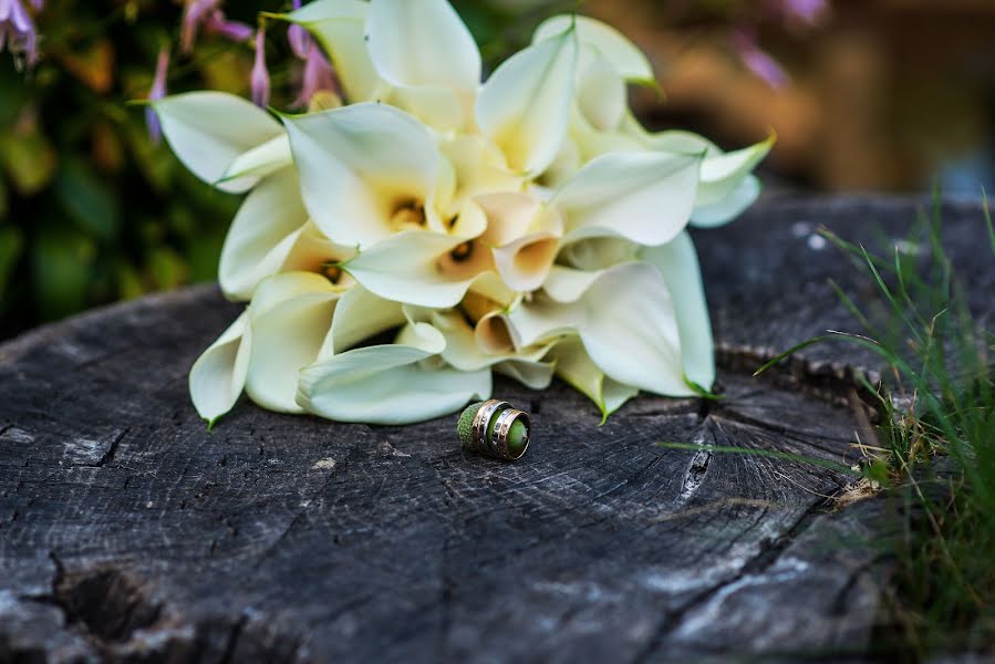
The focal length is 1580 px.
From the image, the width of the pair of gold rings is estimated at 2.2 cm.
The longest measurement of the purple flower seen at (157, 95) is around 4.5 cm.
